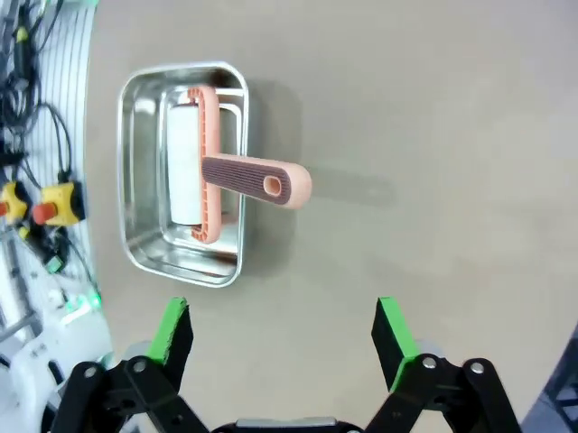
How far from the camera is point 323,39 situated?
250 millimetres

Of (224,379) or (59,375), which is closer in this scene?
(224,379)

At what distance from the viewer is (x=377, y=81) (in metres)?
0.248

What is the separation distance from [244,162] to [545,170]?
0.838ft

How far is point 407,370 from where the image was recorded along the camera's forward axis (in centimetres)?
9.1

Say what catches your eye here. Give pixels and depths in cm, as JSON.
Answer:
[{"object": "steel pan", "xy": [146, 171], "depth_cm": 30.4}, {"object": "salmon handle", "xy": [257, 177], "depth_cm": 18.8}]

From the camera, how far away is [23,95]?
0.533 metres

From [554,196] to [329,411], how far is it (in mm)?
341

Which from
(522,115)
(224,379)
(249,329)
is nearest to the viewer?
(522,115)

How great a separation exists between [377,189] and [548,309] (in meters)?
0.222

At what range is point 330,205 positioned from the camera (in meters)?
0.286

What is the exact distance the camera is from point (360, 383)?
327 millimetres

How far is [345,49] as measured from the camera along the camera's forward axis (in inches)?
9.76

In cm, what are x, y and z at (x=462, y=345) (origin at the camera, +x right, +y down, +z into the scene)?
(17.6, 12.4, 28.4)

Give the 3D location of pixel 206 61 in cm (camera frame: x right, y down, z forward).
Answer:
(-8.0, -15.5, 28.1)

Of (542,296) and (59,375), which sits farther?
(59,375)

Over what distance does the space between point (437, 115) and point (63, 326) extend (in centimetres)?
73.1

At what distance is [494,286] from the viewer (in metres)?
0.261
